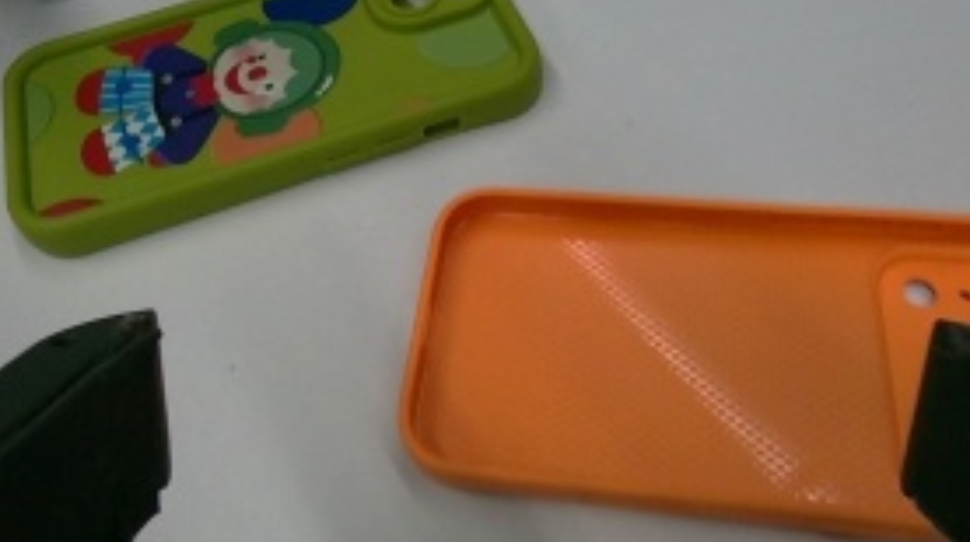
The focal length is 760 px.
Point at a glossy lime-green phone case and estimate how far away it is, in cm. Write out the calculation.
Location: (183, 110)
Opposite edges: (7, 167), (510, 4)
Apparent size = √((510 − 7)² + (167 − 4)²) = 529 px
Actual size ≈ 14.9 cm
Depth = focal length × actual size / apparent size = 760 × 14.9 / 529 = 21.4 cm
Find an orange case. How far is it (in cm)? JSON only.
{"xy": [674, 344], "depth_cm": 17.9}
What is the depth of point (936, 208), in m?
0.194
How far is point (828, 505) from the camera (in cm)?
15.6
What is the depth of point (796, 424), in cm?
16.8
